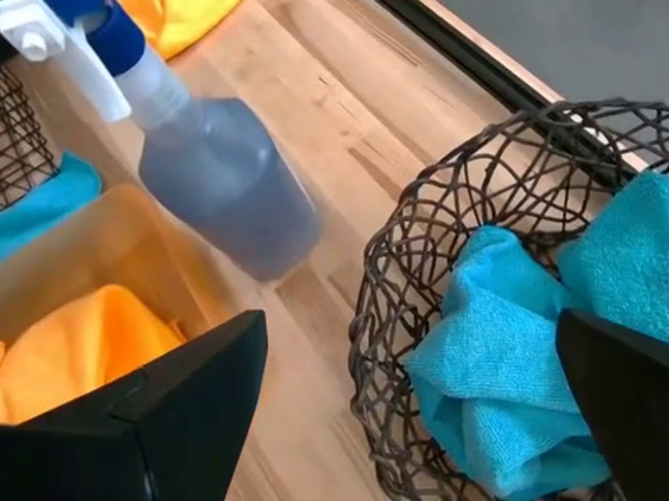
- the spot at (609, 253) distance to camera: 26.8 cm
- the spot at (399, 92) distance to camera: 44.9 cm
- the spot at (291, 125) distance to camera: 46.6 cm
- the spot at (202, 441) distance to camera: 7.7 cm
